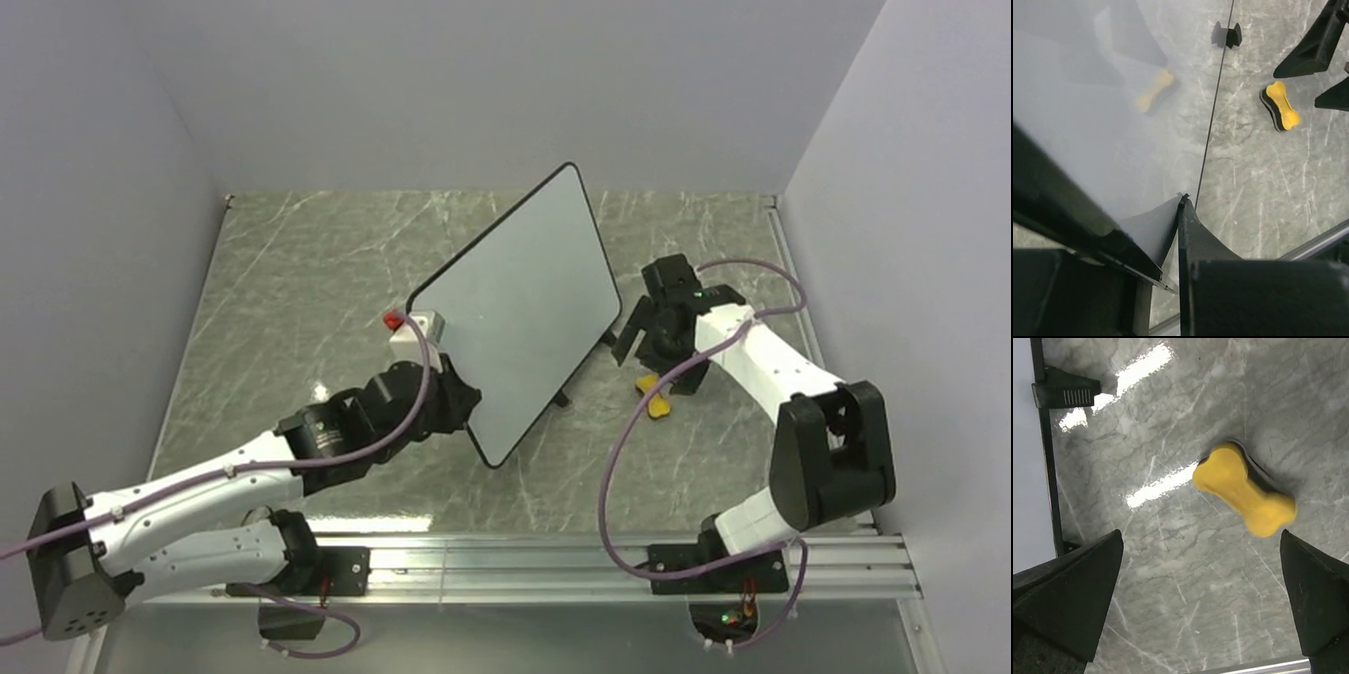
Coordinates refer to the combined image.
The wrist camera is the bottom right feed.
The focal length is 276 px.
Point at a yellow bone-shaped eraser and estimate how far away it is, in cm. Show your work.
Position in the image: (1244, 490)
Edge pixels: (1207, 458), (1280, 526)
Span in the image = √((1280 - 1207)² + (526 - 458)²) = 100 px
Actual span ≈ 6.8 cm
Distance = focal length · actual span / span in the image = 276 · 6.8 / 100 = 18.8 cm
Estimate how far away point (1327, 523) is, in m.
0.210
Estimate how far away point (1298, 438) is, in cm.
17.9
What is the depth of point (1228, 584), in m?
0.258
